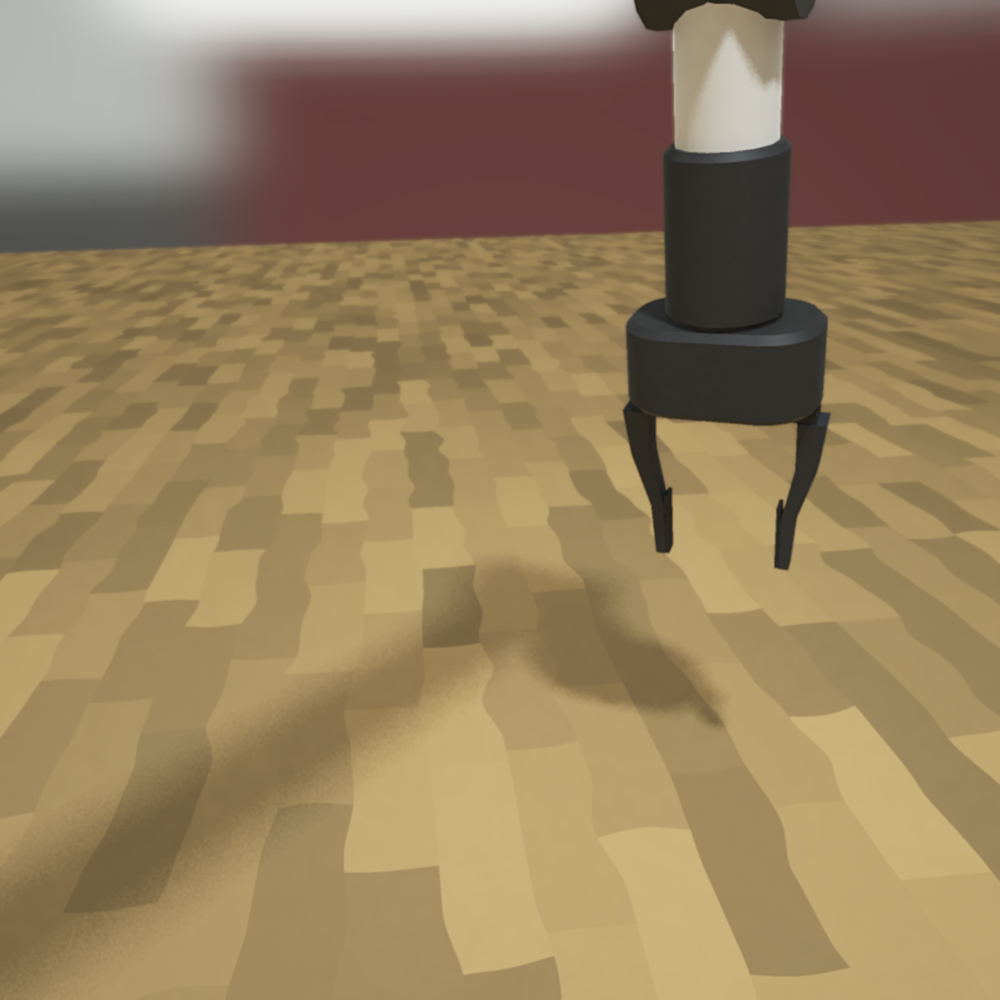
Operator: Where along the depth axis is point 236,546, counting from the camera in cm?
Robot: 90.2 cm
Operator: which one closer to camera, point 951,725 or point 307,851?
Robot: point 307,851
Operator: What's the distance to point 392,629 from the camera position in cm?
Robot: 73.5 cm
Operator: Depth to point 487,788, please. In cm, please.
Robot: 54.8 cm
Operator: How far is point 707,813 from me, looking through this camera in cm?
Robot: 52.3 cm
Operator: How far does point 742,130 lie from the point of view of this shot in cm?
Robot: 37.1 cm
